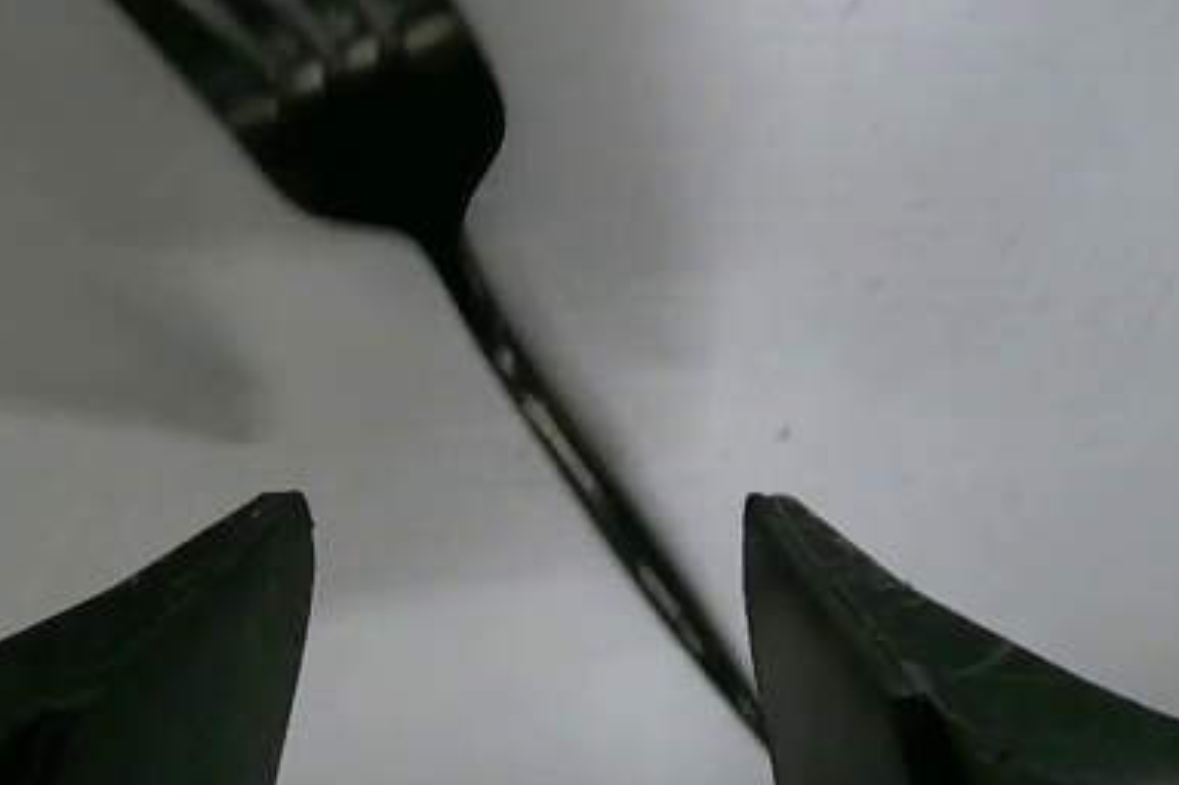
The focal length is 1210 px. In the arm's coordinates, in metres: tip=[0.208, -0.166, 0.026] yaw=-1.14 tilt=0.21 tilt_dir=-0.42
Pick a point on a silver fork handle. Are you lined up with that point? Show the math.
Silver fork handle: pixel (580, 463)
Where the gripper would land: (502, 427)
Error right in the picture: about 0.011 m
Error up in the picture: about -0.008 m
Picture right, in the arm's axes = (cos(yaw), sin(yaw)) = (cos(-1.14), sin(-1.14)) = (0.418, -0.909)
Picture up, in the arm's axes = (-sin(yaw), cos(yaw)) = (0.909, 0.418)
Move = error right * picture right + error up * picture up = 0.011 * (0.418, -0.909) + (-0.008) * (0.909, 0.418) = (-0.003, -0.013) m
Target = tip + move = (0.208, -0.166) + (-0.003, -0.013) = (0.205, -0.179) m
Length of the move = sqrt((-0.003)^2 + (-0.013)^2) = 0.013 m
Lined up (within 0.02 m)? 0.013 < 0.02, so yes
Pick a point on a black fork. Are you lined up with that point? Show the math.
Black fork: pixel (355, 90)
Where the gripper would land: (502, 427)
Error right in the picture: about -0.013 m
Error up in the picture: about 0.054 m
Picture right, in the arm's axes = (cos(yaw), sin(yaw)) = (cos(-1.14), sin(-1.14)) = (0.418, -0.909)
Picture up, in the arm's axes = (-sin(yaw), cos(yaw)) = (0.909, 0.418)
Move = error right * picture right + error up * picture up = -0.013 * (0.418, -0.909) + 0.054 * (0.909, 0.418) = (0.044, 0.034) m
Target = tip + move = (0.208, -0.166) + (0.044, 0.034) = (0.252, -0.132) m
Length of the move = sqrt(0.044^2 + 0.034^2) = 0.056 m
Lined up (within 0.02 m)? 0.056 >= 0.02, so no
